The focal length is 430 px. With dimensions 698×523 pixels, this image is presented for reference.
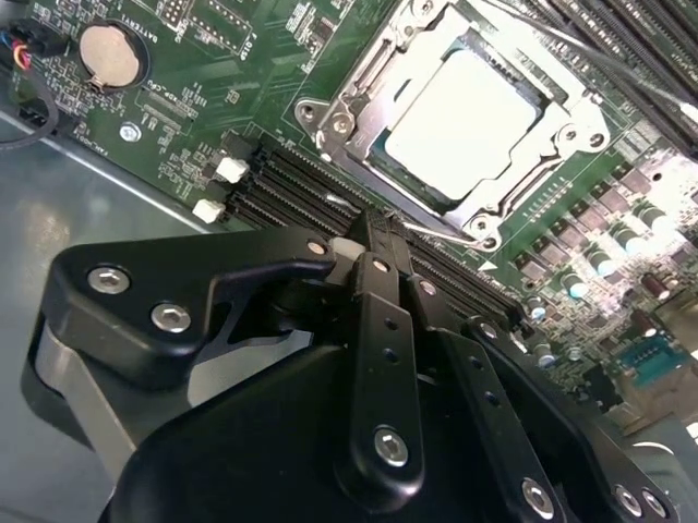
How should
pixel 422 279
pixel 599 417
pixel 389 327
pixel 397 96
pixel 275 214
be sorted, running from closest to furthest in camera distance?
pixel 389 327
pixel 422 279
pixel 397 96
pixel 275 214
pixel 599 417

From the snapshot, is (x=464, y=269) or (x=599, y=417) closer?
(x=464, y=269)

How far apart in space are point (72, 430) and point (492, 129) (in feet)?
0.488

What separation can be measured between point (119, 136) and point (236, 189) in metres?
0.052

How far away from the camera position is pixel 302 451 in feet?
0.208

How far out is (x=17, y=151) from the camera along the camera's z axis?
152mm

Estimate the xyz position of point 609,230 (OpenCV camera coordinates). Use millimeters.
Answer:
(111, -12, 182)

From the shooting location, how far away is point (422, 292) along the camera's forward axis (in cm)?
12.0

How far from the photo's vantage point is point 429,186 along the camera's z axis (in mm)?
171

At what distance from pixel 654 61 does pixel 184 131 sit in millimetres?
169

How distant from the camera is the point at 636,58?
5.71 inches

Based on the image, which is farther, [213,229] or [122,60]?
[213,229]

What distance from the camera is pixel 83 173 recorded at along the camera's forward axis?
16.5 cm

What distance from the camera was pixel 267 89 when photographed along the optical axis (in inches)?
6.17

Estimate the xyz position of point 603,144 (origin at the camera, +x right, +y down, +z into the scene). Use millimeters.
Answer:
(96, -43, 161)

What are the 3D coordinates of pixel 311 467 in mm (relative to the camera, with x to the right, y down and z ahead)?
(-5, 30, 62)

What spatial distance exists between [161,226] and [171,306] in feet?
0.368

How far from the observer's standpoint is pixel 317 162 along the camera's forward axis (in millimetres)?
170

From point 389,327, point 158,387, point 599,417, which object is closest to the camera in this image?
point 158,387

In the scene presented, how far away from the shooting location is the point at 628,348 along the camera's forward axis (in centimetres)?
21.7

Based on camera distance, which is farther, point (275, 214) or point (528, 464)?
point (275, 214)

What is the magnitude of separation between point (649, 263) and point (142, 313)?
206mm

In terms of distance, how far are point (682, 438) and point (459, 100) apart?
0.179m
